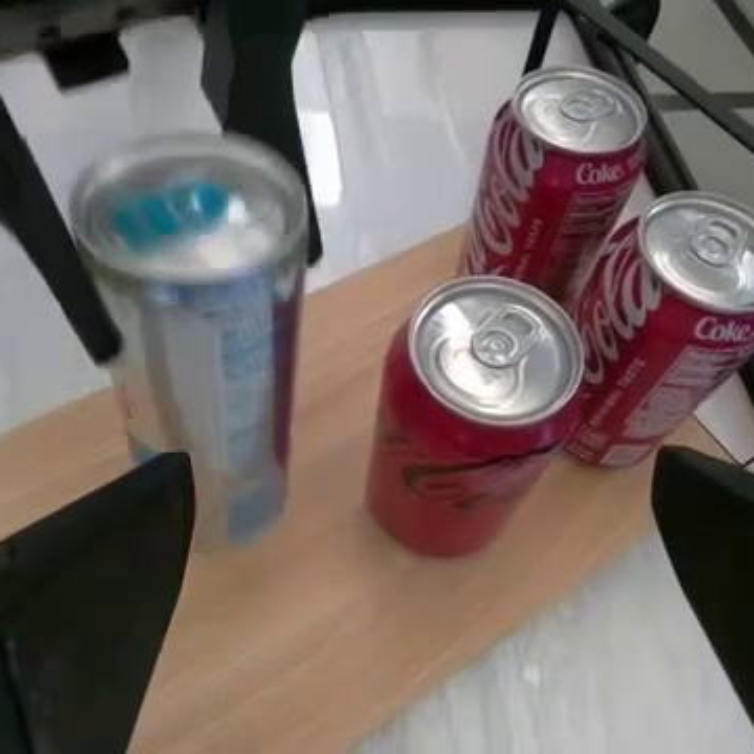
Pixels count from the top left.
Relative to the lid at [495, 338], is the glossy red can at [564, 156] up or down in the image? Up
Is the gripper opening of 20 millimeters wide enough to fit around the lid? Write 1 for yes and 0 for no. 0
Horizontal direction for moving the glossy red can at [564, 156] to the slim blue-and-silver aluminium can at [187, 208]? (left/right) Left
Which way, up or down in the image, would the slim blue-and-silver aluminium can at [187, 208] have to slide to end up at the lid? Down
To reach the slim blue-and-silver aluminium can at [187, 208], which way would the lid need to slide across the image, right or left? Left
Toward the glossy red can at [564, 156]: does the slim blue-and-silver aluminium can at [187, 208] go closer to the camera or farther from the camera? Farther
